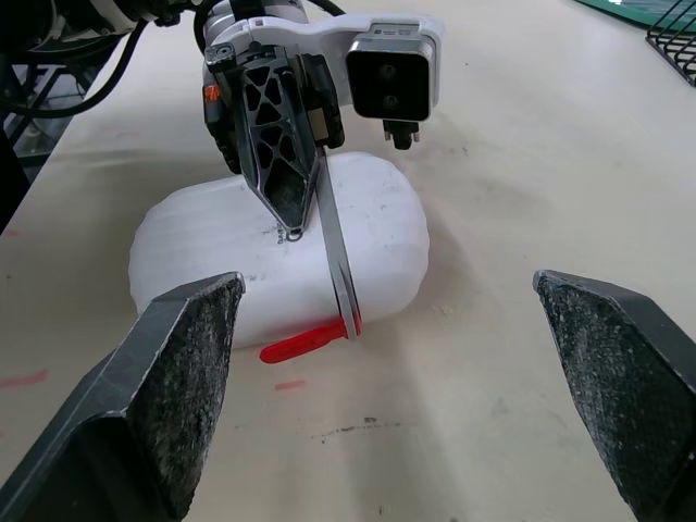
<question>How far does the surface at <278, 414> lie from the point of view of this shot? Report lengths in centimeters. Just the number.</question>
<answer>13.9</answer>
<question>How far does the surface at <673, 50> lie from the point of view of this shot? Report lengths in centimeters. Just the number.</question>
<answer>41.2</answer>
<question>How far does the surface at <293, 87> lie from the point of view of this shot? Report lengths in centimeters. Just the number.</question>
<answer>16.9</answer>
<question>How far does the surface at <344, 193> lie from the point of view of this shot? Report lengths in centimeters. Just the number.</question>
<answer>16.5</answer>
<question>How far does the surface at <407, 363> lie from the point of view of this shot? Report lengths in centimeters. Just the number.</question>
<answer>15.6</answer>
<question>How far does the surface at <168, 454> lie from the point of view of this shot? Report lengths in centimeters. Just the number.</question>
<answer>6.4</answer>
